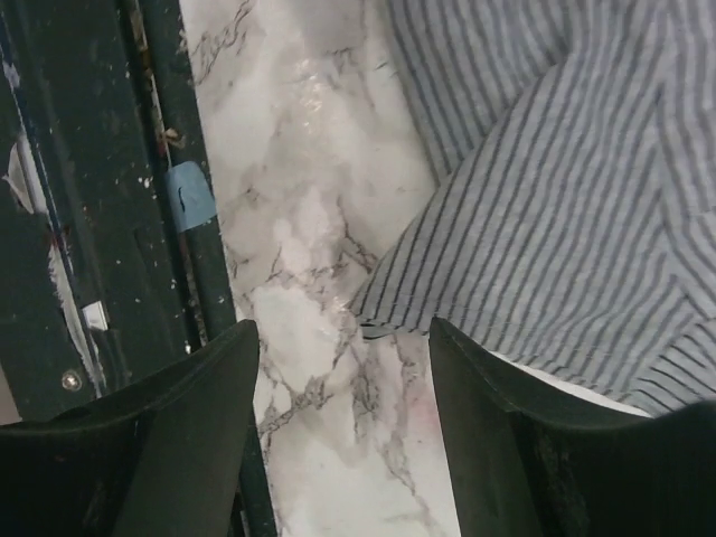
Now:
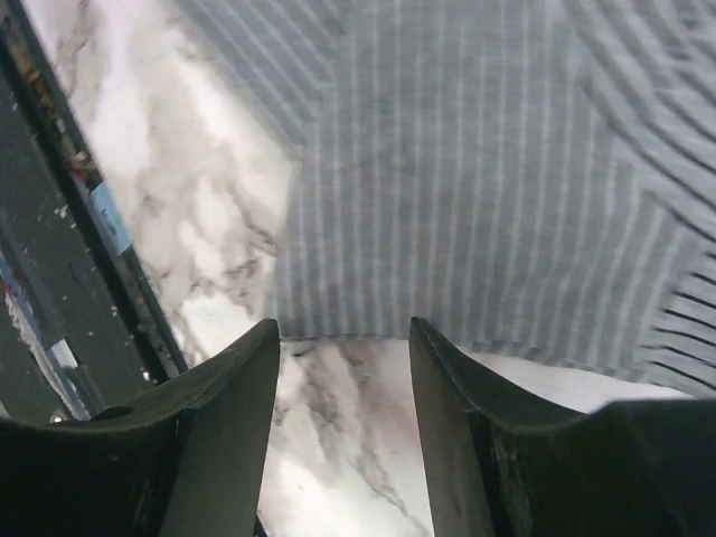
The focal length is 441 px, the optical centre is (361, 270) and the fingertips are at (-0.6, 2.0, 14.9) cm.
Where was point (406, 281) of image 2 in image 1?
[488, 299]
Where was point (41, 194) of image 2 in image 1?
[127, 160]
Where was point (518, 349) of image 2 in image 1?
[547, 365]
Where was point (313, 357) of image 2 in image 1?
[370, 355]
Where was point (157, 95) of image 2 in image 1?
[293, 108]
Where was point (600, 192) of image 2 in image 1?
[643, 268]
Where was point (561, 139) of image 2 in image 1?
[628, 224]
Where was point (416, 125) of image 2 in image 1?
[538, 188]
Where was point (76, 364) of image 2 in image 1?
[106, 327]
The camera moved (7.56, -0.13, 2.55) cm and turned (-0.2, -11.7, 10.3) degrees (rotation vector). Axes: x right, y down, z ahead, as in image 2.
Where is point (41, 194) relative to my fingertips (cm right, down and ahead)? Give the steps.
In image 1: (127, 160)
Lens distortion: small
Without the rotation = (127, 160) rotated by (0.2, 11.7, -10.3) degrees = (218, 200)
Parallax in x = 218 - 41 = 177 px
Pixels from centre = 218 - 361 = -143 px
Depth = (focal length · move right - pixels from centre · move ahead) / parallax = (441 · 7.56 - (-143) · 2.55) / 177 = (3333.96 - (-364.65)) / 177 = 3698.61 / 177 = 20.9 cm
Right of the camera ≈ -15.4 cm
Down from the camera ≈ -3.7 cm
From the fingertips = (right, down, depth) - fingertips = (-15.4, -3.7, 20.9) - (-0.6, 2.0, 14.9) = (-14.8, -5.7, 6.0) cm
Is that point where the fingertips would close? no
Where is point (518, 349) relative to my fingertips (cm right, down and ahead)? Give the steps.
In image 1: (547, 365)
Lens distortion: small
Without the rotation = (547, 365) rotated by (0.2, 11.7, -10.3) degrees = (681, 327)
Parallax in x = 681 - 518 = 163 px
Pixels from centre = 681 - 361 = 320 px
Depth = (focal length · move right - pixels from centre · move ahead) / parallax = (441 · 7.56 - 320 · 2.55) / 163 = (3333.96 - 816) / 163 = 2517.96 / 163 = 15.4 cm
Right of the camera = (x - centre x) · depth / focal length = (518 - 361) · 15.4 / 441 = 5.5 cm
Down from the camera = (y - centre y) · depth / focal length = (349 - 270) · 15.4 / 441 = 2.8 cm
From the fingertips = (right, down, depth) - fingertips = (5.5, 2.8, 15.4) - (-0.6, 2.0, 14.9) = (6.1, 0.8, 0.5) cm
Is that point where the fingertips would close? no
